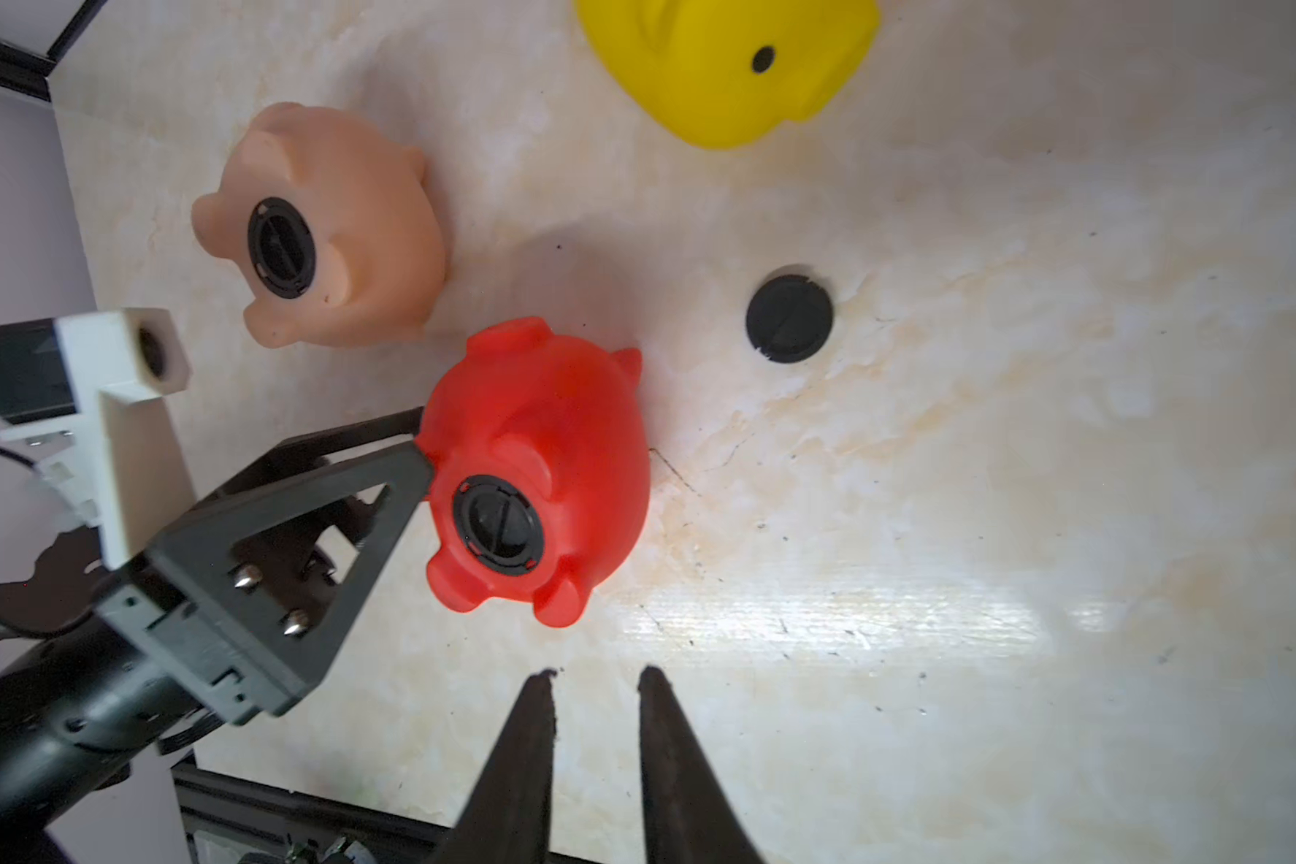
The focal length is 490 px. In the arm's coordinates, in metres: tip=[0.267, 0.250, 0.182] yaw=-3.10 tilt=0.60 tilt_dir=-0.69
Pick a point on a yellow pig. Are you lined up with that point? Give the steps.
Yellow pig: at (726, 68)
Going straight down, the gripper lands at: (753, 504)
Offset right in the picture ≈ 0.001 m
Offset up in the picture ≈ 0.154 m
Picture right, in the arm's axes = (cos(yaw), sin(yaw)) = (cos(-3.10), sin(-3.10)) = (-0.999, -0.042)
Picture up, in the arm's axes = (-sin(yaw), cos(yaw)) = (0.042, -0.999)
Move = offset right * picture right + offset up * picture up = 0.001 * (-0.999, -0.042) + 0.154 * (0.042, -0.999) = (0.005, -0.154) m
Goal = tip + move = (0.267, 0.250) + (0.005, -0.154) = (0.272, 0.096) m
Distance to move = sqrt(0.005^2 + (-0.154)^2) = 0.154 m
Lined up (within 0.02 m)? 0.154 >= 0.02, so no
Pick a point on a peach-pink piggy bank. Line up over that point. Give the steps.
Peach-pink piggy bank: at (317, 214)
Going straight down, the gripper lands at: (753, 504)
Offset right in the picture ≈ -0.183 m
Offset up in the picture ≈ 0.130 m
Picture right, in the arm's axes = (cos(yaw), sin(yaw)) = (cos(-3.10), sin(-3.10)) = (-0.999, -0.042)
Picture up, in the arm's axes = (-sin(yaw), cos(yaw)) = (0.042, -0.999)
Move = offset right * picture right + offset up * picture up = -0.183 * (-0.999, -0.042) + 0.130 * (0.042, -0.999) = (0.188, -0.122) m
Goal = tip + move = (0.267, 0.250) + (0.188, -0.122) = (0.455, 0.128) m
Distance to move = sqrt(0.188^2 + (-0.122)^2) = 0.224 m
Lined up to begin with (within 0.02 m)? 0.224 >= 0.02, so no
